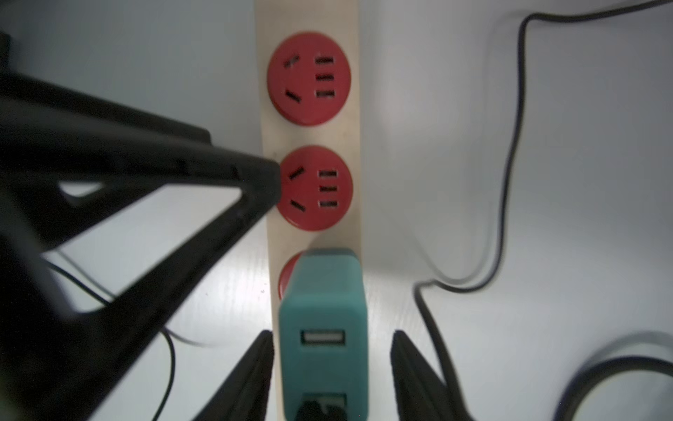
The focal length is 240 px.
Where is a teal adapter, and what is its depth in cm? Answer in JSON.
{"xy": [323, 304], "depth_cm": 6.9}
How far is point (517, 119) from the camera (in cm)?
13.3
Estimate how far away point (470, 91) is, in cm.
13.2
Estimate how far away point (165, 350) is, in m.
0.153
